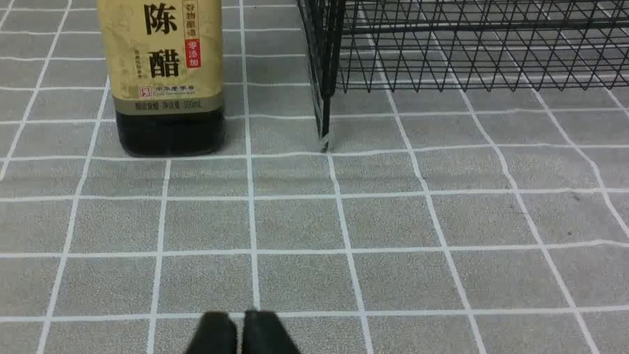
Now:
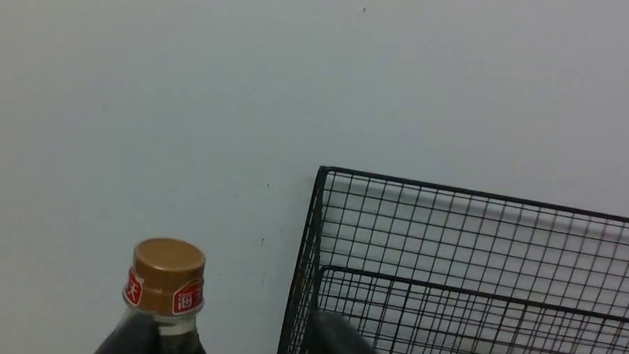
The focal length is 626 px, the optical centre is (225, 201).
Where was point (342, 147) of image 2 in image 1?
out of view
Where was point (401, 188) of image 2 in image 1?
out of view
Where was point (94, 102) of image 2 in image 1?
out of view
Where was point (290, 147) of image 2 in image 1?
out of view
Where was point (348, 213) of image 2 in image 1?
out of view
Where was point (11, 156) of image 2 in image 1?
out of view
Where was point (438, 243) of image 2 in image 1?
out of view
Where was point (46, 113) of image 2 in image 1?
out of view
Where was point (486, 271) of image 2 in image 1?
out of view
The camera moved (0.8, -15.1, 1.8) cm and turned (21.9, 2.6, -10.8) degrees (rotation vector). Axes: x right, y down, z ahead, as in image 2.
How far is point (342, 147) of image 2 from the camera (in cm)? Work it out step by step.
In image 1: out of view, so can't triangulate
Estimated depth ≈ 47.5 cm
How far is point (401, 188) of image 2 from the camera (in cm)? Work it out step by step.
In image 1: out of view, so can't triangulate
Estimated depth ≈ 48.4 cm
